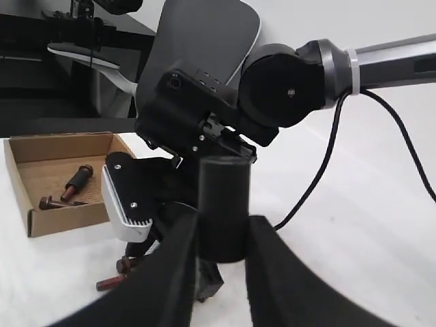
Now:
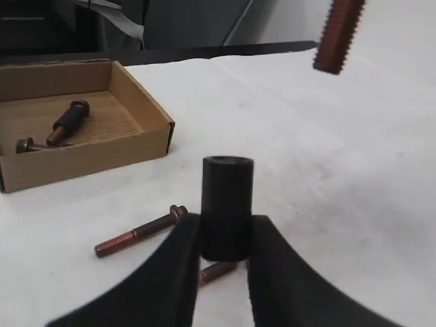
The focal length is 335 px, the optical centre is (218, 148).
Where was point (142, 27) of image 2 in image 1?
[135, 85]
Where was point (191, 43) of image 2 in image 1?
hidden
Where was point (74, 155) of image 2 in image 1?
[83, 211]
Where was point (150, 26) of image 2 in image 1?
[142, 88]
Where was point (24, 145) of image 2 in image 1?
[46, 201]
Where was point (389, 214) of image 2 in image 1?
[314, 267]
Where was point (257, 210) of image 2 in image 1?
hidden
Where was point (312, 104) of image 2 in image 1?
[270, 172]
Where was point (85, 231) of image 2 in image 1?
[87, 269]
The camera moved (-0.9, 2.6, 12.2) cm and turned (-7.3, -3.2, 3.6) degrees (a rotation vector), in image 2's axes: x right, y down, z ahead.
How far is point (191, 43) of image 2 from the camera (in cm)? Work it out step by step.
Same point in image 1: hidden, so can't triangulate
Depth ≈ 100.8 cm
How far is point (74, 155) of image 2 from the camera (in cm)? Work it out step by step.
Same point in image 1: (83, 211)
Lens distortion: small
Without the rotation = (83, 211) rotated by (7.3, 3.2, -3.6) degrees = (109, 174)
Parallax in x = 109 − 74 = 35 px
Pixels from centre = 109 − 218 = -109 px
Depth = (focal length × move right − pixels from centre × move ahead) / parallax = (335 × (-0.9) − (-109) × 12.2) / 35 = (-301.5 − (-1329.8)) / 35 = 1028.3 / 35 = 29.4 cm
